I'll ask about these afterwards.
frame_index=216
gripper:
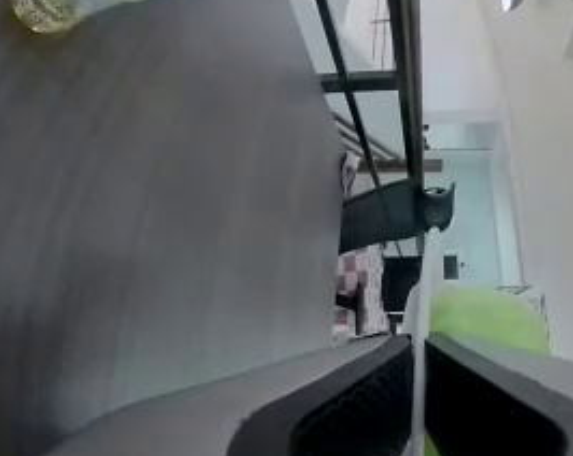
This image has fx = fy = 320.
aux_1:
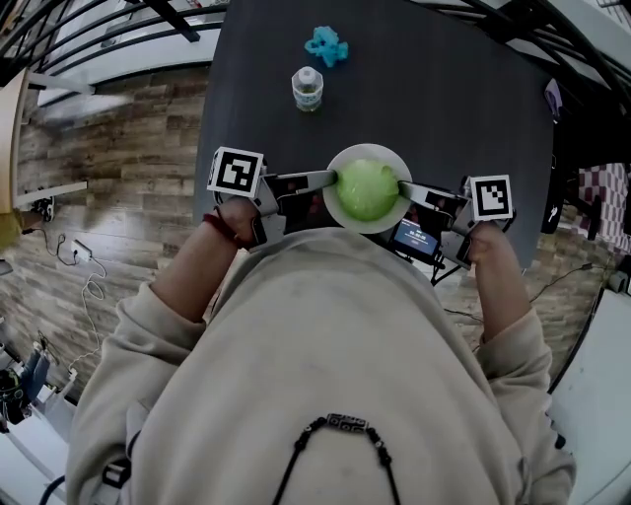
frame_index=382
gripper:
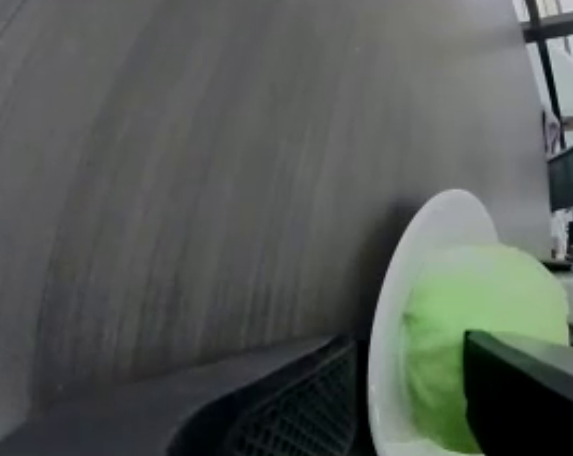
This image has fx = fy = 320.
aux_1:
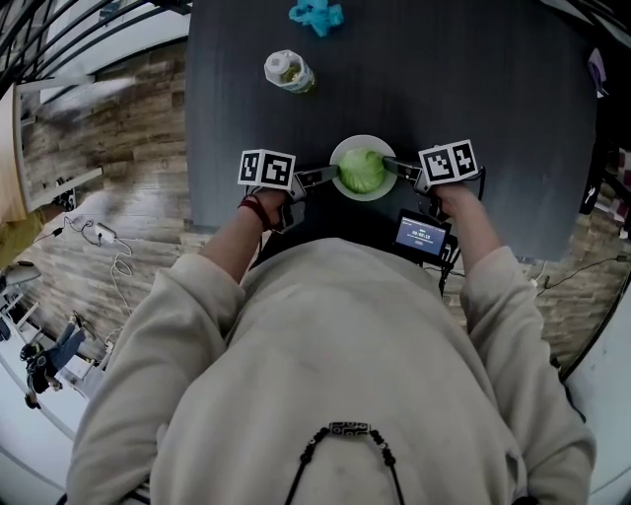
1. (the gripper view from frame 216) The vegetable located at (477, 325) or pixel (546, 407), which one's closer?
pixel (546, 407)
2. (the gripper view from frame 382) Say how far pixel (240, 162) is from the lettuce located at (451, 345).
about 10 cm
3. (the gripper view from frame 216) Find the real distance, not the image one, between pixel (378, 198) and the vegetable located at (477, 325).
about 101 cm
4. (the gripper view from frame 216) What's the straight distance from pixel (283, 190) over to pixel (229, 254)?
about 20 cm
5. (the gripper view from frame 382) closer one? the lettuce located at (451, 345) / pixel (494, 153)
the lettuce located at (451, 345)
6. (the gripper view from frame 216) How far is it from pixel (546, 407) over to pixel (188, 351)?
about 36 cm
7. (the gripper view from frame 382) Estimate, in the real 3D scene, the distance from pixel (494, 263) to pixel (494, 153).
about 18 cm
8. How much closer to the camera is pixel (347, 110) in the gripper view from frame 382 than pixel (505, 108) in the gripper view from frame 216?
336 cm
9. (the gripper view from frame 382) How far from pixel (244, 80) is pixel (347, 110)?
about 4 cm
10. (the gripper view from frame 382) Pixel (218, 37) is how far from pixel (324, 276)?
about 7 cm
